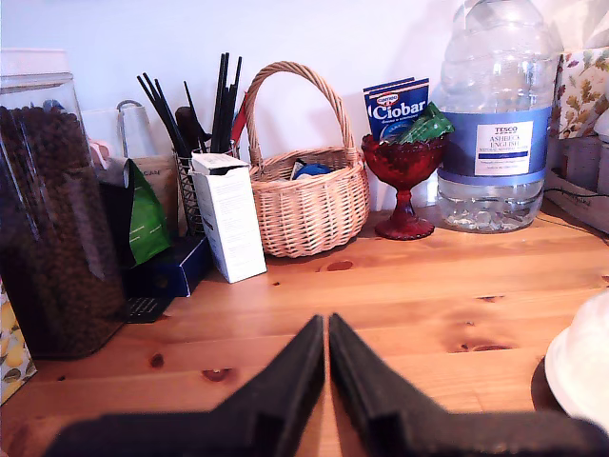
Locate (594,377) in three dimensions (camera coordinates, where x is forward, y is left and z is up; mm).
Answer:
(322, -208, -105)

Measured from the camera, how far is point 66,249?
0.42 metres

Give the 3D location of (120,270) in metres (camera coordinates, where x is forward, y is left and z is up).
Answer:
(0.498, 0.224, -0.039)

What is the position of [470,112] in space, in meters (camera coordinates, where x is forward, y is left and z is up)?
(0.606, -0.218, 0.174)

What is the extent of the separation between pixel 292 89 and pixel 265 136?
9.6 cm

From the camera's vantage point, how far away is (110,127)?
2.331 ft

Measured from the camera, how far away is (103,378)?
0.41m

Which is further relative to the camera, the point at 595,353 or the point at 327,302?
the point at 327,302

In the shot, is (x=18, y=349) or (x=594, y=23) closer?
(x=18, y=349)

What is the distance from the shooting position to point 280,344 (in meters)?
0.43

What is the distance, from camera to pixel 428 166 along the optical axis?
0.62m

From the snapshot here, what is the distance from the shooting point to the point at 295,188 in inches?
22.30

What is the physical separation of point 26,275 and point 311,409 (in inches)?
16.15

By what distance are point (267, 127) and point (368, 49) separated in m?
0.21

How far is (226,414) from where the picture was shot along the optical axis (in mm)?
60

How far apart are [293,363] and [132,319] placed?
0.47 metres

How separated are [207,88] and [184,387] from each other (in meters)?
0.54

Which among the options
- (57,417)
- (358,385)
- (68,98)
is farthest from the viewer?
(68,98)

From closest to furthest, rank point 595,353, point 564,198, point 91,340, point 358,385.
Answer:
point 358,385 → point 595,353 → point 91,340 → point 564,198

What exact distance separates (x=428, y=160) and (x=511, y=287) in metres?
0.21

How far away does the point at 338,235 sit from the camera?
0.60 meters

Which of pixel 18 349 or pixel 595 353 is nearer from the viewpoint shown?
pixel 595 353

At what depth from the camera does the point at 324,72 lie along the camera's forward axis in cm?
73.4
